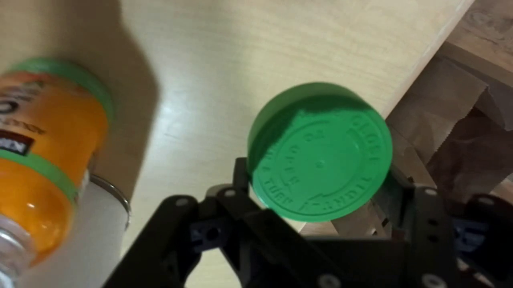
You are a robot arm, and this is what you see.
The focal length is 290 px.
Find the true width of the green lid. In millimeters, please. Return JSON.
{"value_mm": 68}
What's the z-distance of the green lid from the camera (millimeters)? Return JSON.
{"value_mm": 141}
